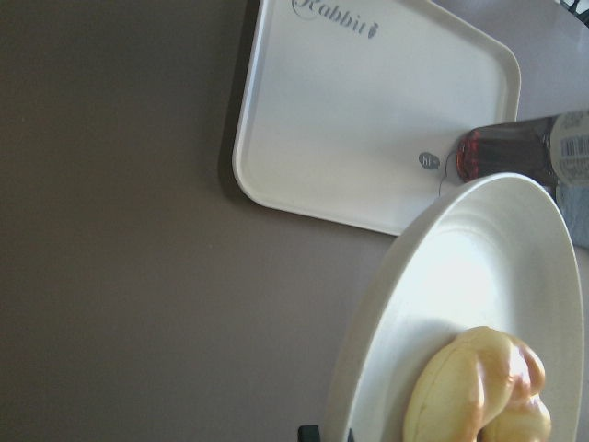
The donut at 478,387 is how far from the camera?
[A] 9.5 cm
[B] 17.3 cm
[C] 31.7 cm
[B] 17.3 cm
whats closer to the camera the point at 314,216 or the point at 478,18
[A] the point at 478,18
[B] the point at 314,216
[B] the point at 314,216
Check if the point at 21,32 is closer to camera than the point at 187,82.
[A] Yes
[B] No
[A] Yes
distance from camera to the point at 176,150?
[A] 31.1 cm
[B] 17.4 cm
[A] 31.1 cm
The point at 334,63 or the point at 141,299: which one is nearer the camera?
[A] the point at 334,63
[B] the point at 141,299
[B] the point at 141,299
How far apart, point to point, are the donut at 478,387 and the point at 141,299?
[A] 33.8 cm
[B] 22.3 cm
[B] 22.3 cm
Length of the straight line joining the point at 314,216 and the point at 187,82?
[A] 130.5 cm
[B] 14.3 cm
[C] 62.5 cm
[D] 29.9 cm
[B] 14.3 cm
